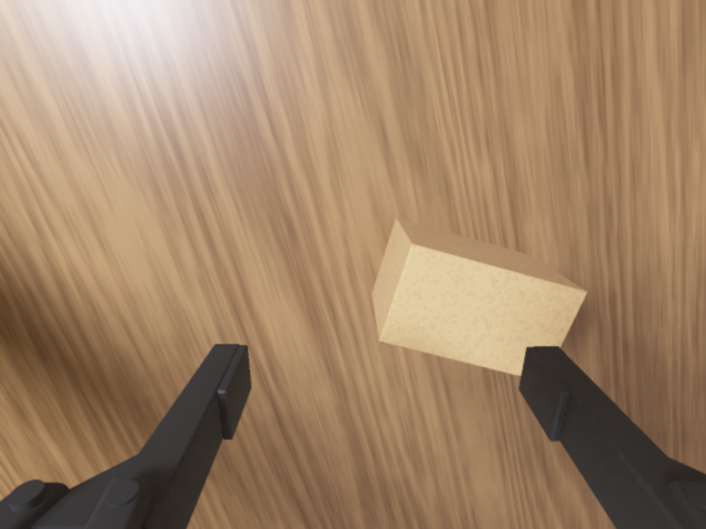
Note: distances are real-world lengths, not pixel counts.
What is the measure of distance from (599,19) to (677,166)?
0.340 feet

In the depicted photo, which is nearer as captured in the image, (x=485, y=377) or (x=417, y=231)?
(x=417, y=231)

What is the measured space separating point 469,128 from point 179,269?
0.207 m

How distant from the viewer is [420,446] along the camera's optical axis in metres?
0.312

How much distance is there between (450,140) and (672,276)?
0.181 m

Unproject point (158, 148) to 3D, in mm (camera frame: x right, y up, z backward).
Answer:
(-119, 71, -242)

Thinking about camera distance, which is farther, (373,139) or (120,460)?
(120,460)

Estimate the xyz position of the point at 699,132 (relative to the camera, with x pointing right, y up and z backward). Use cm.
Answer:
(21.2, 8.1, -24.3)

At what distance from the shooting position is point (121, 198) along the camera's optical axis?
0.824ft

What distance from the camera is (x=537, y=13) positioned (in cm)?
22.3

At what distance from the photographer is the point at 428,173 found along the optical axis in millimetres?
248

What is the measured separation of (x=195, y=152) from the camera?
24.3 cm

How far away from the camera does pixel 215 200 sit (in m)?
0.252

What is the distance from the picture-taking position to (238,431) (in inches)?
12.03

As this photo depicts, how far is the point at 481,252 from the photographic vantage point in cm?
22.0

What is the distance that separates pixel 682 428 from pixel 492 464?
5.84 inches
